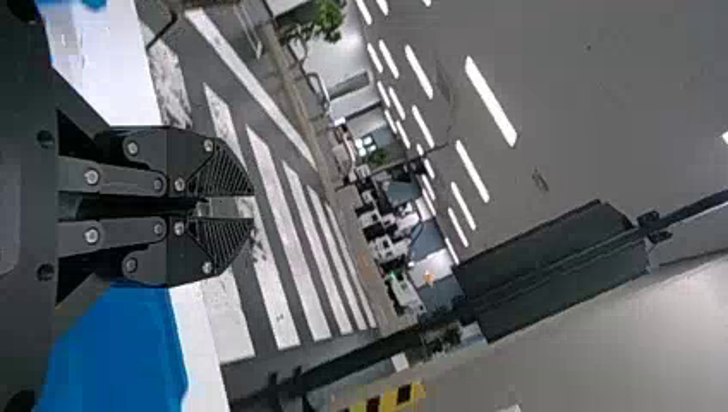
(1) Which of these two is further from the camera: the white table @ [97, 72], the dark pole @ [332, 366]?
a: the dark pole
b: the white table
Solution: a
(2) Which is nearer in depth, the green plant @ [328, 19] or the point at [498, 86]?
a: the green plant @ [328, 19]
b: the point at [498, 86]
Solution: b
(3) How far back from the lens is the blue bin @ [121, 352]?
a: 0.20 m
b: 0.30 m
Solution: b
(4) Okay, the point at [512, 114] versus the point at [260, 335]: which one's closer to the camera?
a: the point at [260, 335]
b: the point at [512, 114]
Solution: a
(5) how about the point at [342, 347], is it farther than 3 m from the camera
a: Yes
b: No
Solution: a
(6) Figure out whether the point at [684, 162] or the point at [297, 321] is nearer the camera.
a: the point at [684, 162]
b: the point at [297, 321]
Solution: a
(7) How much distance separates the camera from the point at [677, 388]?
a: 1.27 m
b: 1.84 m
c: 2.66 m
Solution: b
